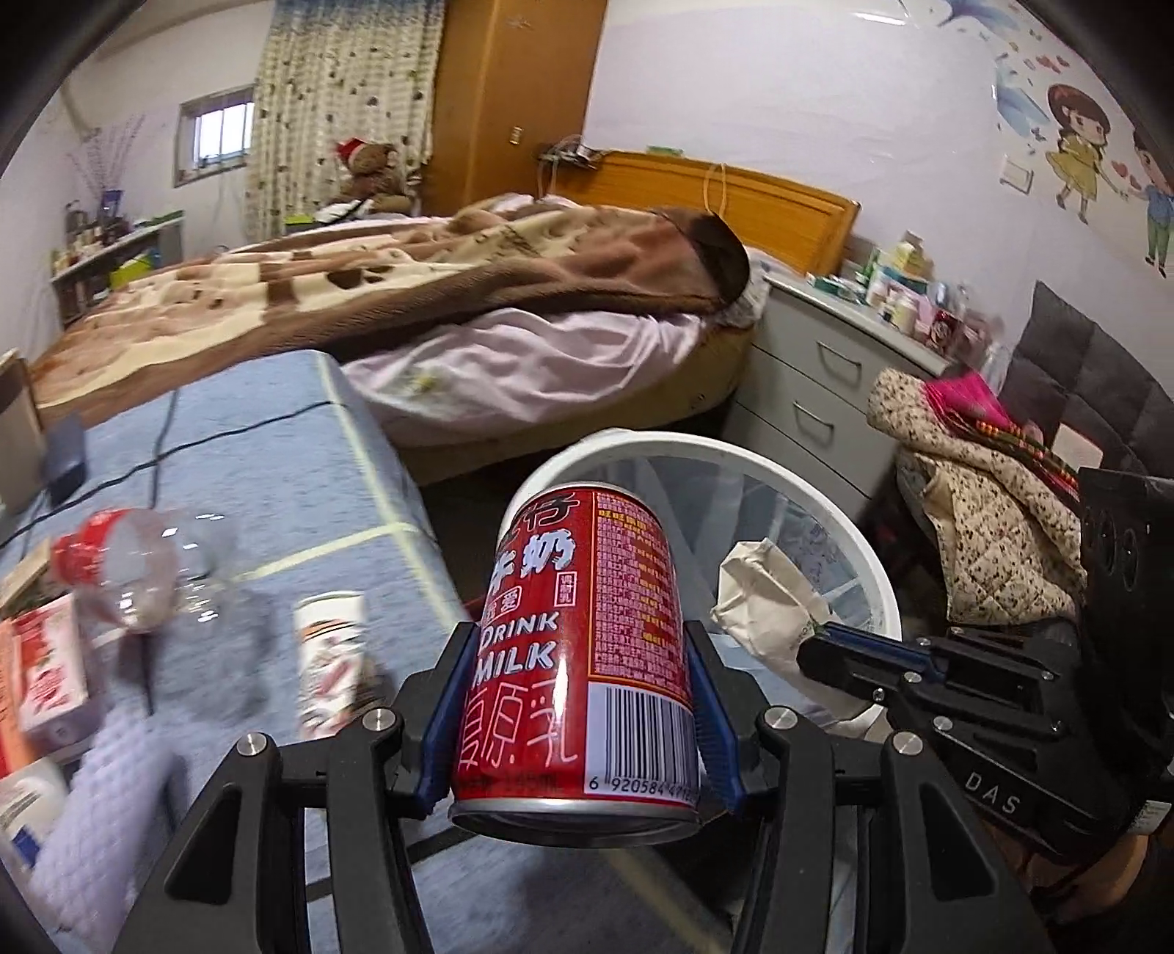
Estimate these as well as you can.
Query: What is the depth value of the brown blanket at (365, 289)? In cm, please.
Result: It's roughly 67.2 centimeters from the lens.
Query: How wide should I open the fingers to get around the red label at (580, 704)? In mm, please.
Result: roughly 46 millimeters
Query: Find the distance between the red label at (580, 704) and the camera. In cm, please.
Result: Close to 7.9 centimeters.
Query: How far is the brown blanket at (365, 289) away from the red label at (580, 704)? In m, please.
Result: Roughly 0.836 meters.
